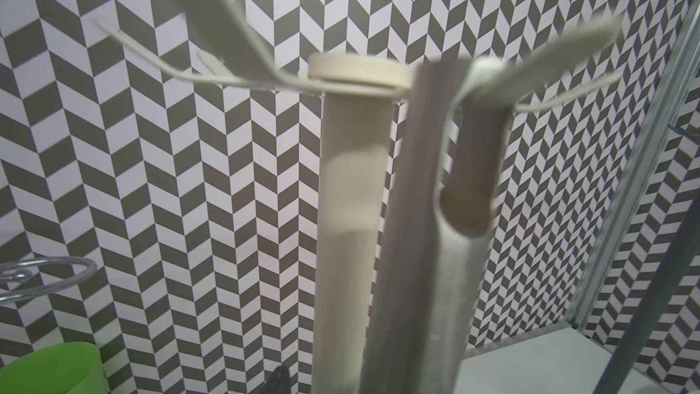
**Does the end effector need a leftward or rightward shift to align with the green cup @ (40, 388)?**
Left.

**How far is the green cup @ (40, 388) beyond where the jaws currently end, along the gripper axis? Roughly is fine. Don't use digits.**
One hundred eight millimetres.

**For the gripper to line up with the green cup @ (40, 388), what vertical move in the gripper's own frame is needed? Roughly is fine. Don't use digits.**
Down: one hundred eighty-four millimetres.

